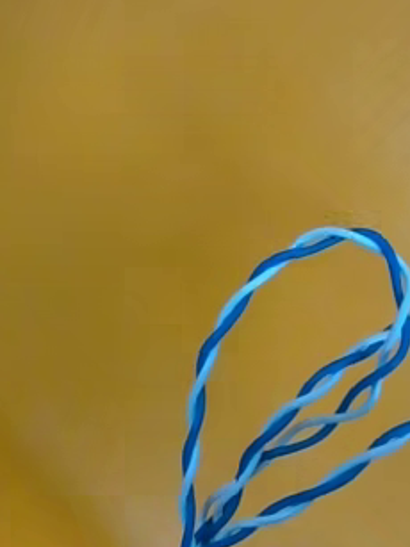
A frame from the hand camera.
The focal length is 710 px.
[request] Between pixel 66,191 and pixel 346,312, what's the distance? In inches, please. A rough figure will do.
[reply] 2 inches
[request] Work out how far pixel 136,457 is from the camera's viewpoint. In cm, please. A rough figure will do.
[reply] 14 centimeters
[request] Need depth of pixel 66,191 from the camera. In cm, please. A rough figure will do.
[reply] 13 centimeters
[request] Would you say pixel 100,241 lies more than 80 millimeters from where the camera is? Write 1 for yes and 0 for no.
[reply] 1
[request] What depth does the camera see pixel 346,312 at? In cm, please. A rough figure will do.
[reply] 13 centimeters
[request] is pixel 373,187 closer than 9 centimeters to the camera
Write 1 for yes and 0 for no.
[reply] 0
